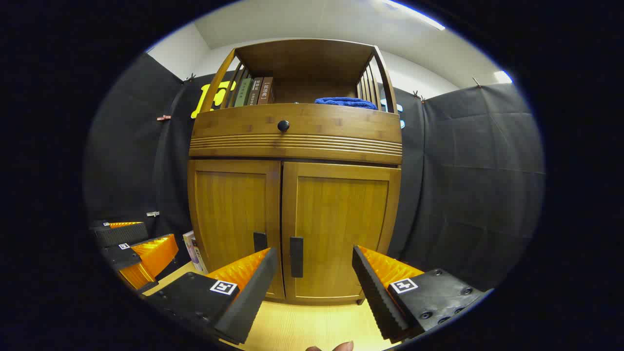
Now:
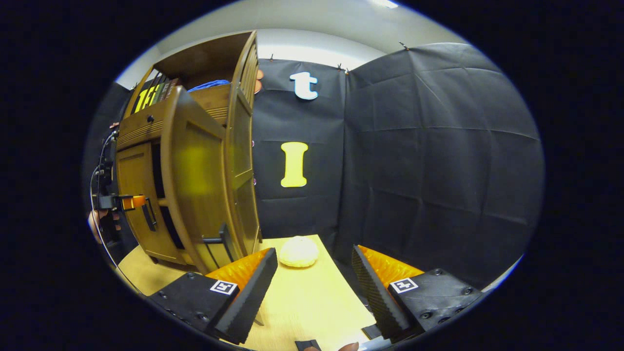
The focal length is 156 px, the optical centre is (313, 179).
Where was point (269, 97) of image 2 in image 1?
hidden
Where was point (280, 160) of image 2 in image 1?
hidden
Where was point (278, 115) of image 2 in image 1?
hidden
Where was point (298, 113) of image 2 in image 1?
hidden
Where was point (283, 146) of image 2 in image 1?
hidden
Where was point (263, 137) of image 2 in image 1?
hidden
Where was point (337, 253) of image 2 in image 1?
hidden
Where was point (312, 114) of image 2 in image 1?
hidden
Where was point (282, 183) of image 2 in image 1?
hidden
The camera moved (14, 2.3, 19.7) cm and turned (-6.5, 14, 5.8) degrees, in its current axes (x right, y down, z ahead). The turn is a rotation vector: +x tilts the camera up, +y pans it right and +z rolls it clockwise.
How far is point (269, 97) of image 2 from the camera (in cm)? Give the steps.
Same point in image 1: hidden, so can't triangulate
Estimated depth ≈ 88.6 cm
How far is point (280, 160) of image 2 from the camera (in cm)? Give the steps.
Same point in image 1: hidden, so can't triangulate
Estimated depth ≈ 98.3 cm
